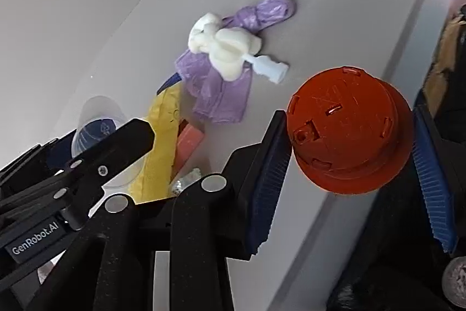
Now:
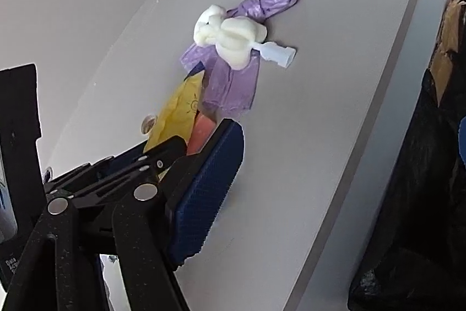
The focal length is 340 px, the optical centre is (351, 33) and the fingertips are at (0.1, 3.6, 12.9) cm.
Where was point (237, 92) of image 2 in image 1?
[228, 104]
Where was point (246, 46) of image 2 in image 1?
[239, 58]
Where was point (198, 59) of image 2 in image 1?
[192, 64]
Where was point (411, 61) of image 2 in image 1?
[405, 79]
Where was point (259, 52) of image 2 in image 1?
[251, 65]
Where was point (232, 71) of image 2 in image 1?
[224, 82]
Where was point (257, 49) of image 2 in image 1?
[250, 62]
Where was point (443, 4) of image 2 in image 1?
[442, 23]
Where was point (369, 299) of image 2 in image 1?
out of view
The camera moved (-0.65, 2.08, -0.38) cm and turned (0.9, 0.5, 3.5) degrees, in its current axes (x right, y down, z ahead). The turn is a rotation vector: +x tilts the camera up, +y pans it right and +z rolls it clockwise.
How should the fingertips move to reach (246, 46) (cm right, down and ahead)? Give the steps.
Same point in image 1: (239, 58)
Lens distortion: too large to triangulate
Estimated depth ≈ 28.9 cm
Right of the camera ≈ -9.2 cm
Down from the camera ≈ 1.1 cm
From the fingertips = (right, down, depth) - fingertips = (-9.2, 1.1, 28.9) - (0.1, 3.6, 12.9) = (-9.3, -2.5, 16.0) cm
Between the fingers? no
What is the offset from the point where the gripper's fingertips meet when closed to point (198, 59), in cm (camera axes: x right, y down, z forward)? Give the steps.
Same point in image 1: (192, 64)
Lens distortion: too large to triangulate
Estimated depth ≈ 33.1 cm
Right of the camera ≈ -16.1 cm
Down from the camera ≈ 2.7 cm
From the fingertips = (right, down, depth) - fingertips = (-16.1, 2.7, 33.1) - (0.1, 3.6, 12.9) = (-16.2, -0.9, 20.2) cm
Between the fingers? no
